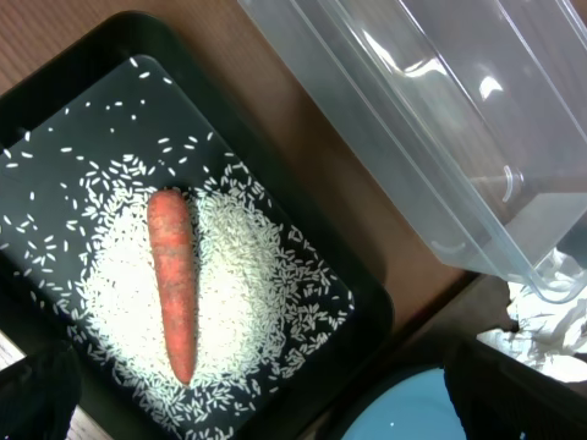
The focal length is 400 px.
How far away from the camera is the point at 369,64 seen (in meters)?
0.217

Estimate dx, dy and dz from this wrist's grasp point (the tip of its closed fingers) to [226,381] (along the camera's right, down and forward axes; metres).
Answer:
(-0.039, 0.083, 0.187)

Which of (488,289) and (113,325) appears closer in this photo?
(113,325)

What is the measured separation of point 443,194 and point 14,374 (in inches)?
9.49

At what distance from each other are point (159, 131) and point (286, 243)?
12.1 cm

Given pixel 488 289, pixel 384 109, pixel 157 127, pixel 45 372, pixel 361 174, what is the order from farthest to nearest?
pixel 488 289 > pixel 361 174 > pixel 157 127 > pixel 384 109 > pixel 45 372

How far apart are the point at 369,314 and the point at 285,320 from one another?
2.53 inches

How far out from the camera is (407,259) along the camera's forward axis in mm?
331

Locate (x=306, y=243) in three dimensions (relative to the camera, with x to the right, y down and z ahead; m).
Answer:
(0.009, 0.018, 0.301)

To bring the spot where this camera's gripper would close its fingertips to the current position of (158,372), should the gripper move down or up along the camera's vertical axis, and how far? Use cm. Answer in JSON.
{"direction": "down", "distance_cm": 7.2}

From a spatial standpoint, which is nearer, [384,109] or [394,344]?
[384,109]

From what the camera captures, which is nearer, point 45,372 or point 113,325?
point 45,372

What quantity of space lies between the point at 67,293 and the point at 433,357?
28.4 cm

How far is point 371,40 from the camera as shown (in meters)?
0.321

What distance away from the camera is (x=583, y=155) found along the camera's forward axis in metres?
0.308

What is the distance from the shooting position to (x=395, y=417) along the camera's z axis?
1.060 ft

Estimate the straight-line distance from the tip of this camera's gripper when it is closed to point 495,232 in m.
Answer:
0.197

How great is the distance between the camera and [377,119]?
252mm

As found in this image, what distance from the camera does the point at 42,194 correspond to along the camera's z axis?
0.246 metres

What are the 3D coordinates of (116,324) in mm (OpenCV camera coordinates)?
(-120, 71, 259)

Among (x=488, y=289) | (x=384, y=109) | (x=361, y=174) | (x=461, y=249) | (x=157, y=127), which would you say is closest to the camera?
(x=384, y=109)

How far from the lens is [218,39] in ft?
0.937

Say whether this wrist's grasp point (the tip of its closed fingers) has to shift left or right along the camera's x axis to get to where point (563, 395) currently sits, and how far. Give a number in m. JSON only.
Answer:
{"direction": "right", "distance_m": 0.055}

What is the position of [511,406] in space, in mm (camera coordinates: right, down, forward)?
(38, 33, 72)

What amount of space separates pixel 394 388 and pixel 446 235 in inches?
4.75

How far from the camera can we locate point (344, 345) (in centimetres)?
30.4

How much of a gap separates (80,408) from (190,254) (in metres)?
0.116
